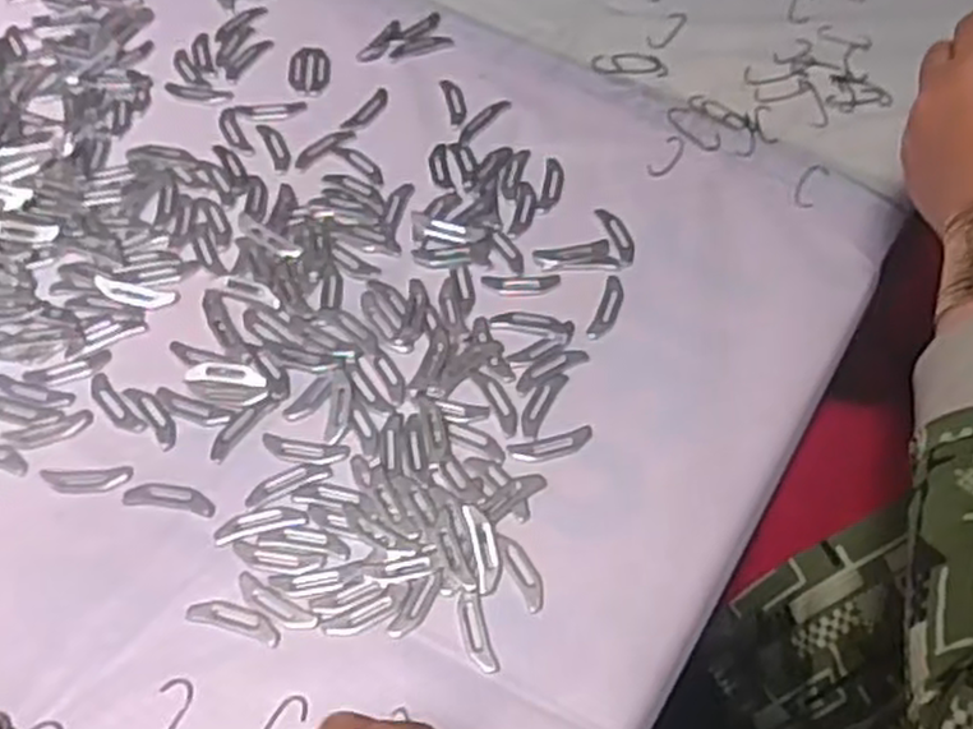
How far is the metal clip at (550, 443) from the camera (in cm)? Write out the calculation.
Edges: (510, 456), (592, 435)
Physical span ≈ 4.3 cm
Span in the image = √((592 − 510)² + (456 − 435)²) = 85 px
Focal length ≈ 940 px
Distance = focal length × physical span ÷ span in the image = 940 × 4.3 ÷ 85 = 47.6 cm
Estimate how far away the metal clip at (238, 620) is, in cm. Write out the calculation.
Edges: (187, 608), (280, 636)
Physical span ≈ 4.4 cm
Span in the image = √((280 − 187)² + (636 − 608)²) = 97 px
Distance = focal length × physical span ÷ span in the image = 940 × 4.4 ÷ 97 = 42.6 cm
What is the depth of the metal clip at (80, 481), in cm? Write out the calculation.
Edges: (42, 479), (133, 474)
Physical span ≈ 4.5 cm
Span in the image = √((133 − 42)² + (479 − 474)²) = 91 px
Distance = focal length × physical span ÷ span in the image = 940 × 4.5 ÷ 91 = 46.5 cm
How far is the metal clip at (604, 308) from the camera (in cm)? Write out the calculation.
Edges: (617, 276), (592, 339)
Physical span ≈ 3.8 cm
Span in the image = √((617 − 592)² + (339 − 276)²) = 68 px
Distance = focal length × physical span ÷ span in the image = 940 × 3.8 ÷ 68 = 52.5 cm
